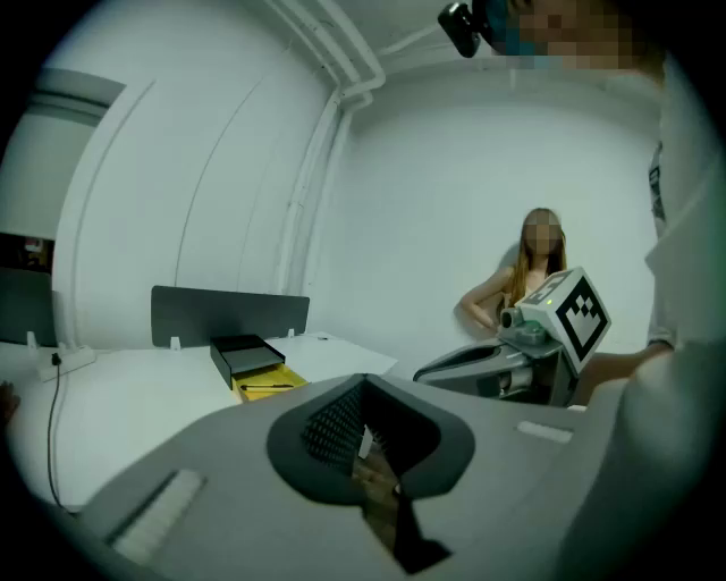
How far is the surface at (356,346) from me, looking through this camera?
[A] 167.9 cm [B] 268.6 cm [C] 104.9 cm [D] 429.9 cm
C

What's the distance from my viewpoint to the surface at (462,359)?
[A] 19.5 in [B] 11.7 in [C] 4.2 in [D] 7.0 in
D

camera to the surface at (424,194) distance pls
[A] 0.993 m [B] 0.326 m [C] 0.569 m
A

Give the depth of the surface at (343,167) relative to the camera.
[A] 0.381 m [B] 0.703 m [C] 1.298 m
C

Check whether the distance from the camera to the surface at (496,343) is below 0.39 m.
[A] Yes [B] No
A

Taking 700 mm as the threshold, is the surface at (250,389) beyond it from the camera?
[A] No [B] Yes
A

